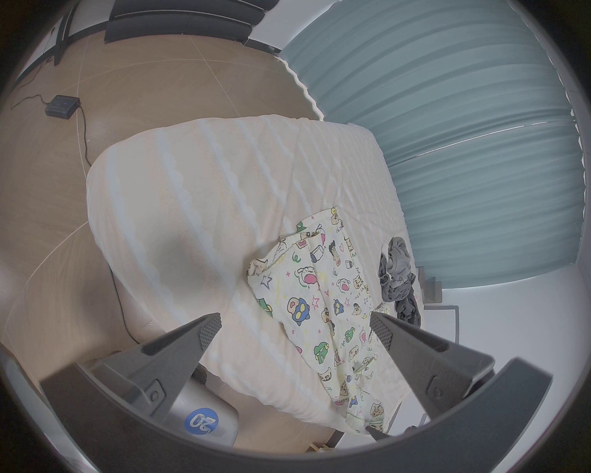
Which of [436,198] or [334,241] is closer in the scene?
[334,241]

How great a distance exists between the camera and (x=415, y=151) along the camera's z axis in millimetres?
1088

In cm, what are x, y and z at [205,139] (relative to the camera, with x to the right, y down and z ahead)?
(-14.1, -15.3, 20.7)

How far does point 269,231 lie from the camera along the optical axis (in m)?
0.260

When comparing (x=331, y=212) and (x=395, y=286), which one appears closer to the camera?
(x=331, y=212)

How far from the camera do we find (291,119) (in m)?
0.376

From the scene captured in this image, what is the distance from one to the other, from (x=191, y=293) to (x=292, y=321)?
0.518 ft

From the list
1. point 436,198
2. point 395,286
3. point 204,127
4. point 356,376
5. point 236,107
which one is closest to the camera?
point 204,127

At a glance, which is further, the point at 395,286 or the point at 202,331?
the point at 395,286

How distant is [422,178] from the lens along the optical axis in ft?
3.819

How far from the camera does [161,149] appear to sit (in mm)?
160

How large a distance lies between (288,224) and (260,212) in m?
0.062

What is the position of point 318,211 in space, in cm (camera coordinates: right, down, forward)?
(5.3, -5.8, 36.5)

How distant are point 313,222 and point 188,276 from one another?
0.828 ft

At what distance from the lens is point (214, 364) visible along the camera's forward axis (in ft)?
0.591

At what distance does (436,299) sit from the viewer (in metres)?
1.459

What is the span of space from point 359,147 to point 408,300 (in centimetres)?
84.5

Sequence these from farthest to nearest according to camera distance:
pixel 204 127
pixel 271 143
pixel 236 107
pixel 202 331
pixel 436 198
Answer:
pixel 436 198 → pixel 236 107 → pixel 271 143 → pixel 204 127 → pixel 202 331

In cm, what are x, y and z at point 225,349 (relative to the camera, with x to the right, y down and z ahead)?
(-9.6, 15.6, 18.1)

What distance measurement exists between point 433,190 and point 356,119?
3.204ft

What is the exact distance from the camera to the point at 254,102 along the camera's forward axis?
839mm

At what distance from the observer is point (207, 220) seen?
194 millimetres

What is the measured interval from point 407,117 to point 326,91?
0.809 meters
